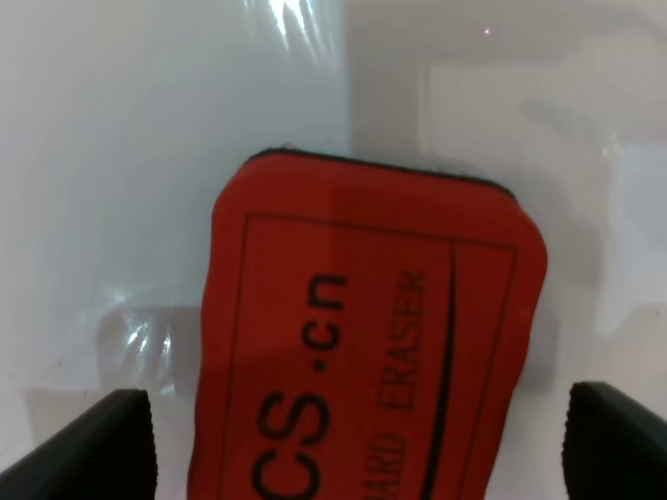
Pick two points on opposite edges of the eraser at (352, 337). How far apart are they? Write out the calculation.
Physical size ≈ 5.7 cm
Opposite edges: (203, 321), (525, 357)
Size in pixels = √((525 − 203)² + (357 − 321)²) = 324 px
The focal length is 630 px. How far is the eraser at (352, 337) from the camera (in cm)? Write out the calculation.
Distance = focal length × physical size / size in pixels = 630 × 5.7 / 324 = 11.1 cm
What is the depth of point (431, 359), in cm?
11.3
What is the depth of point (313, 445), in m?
0.12
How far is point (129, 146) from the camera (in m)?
0.12
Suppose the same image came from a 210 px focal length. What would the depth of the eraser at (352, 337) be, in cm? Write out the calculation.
Distance = focal length × physical size / size in pixels = 210 × 5.7 / 324 = 3.7 cm
